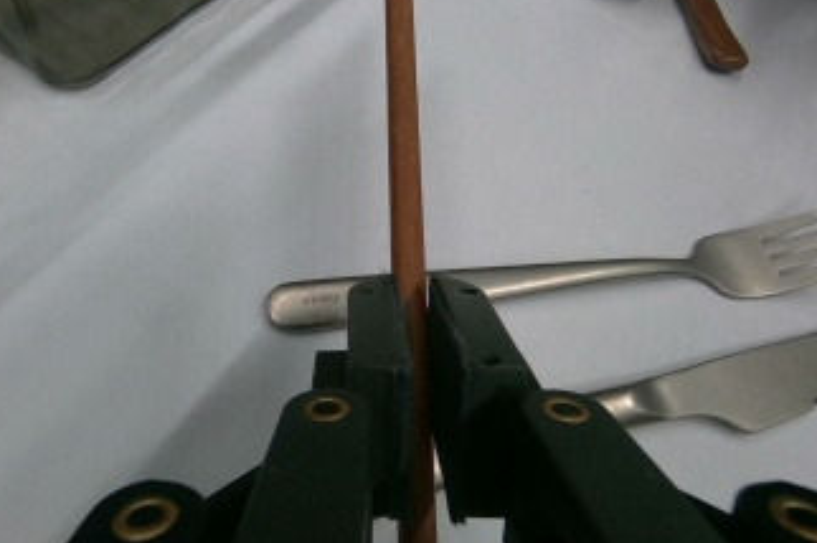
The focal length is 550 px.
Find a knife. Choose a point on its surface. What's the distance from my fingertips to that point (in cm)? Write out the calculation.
Where the fingertips would meet: at (409, 323), depth ≈ 11.4 cm
Knife: at (757, 386), depth ≈ 15.4 cm
Ahead = object depth − fingertip depth = 15.4 − 11.4 = 4.0 cm
Right of the fingertips ≈ 10.1 cm
Down from the fingertips ≈ 2.1 cm
Total distance = √(ahead² + right² + down²) = √(4.0² + 10.1² + 2.1²) = 11.1 cm
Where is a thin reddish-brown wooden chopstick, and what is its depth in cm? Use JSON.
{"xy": [404, 163], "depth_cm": 10.9}
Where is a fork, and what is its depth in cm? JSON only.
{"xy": [764, 260], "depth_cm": 17.3}
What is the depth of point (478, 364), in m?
0.08
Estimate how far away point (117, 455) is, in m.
0.12
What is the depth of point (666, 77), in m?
0.21
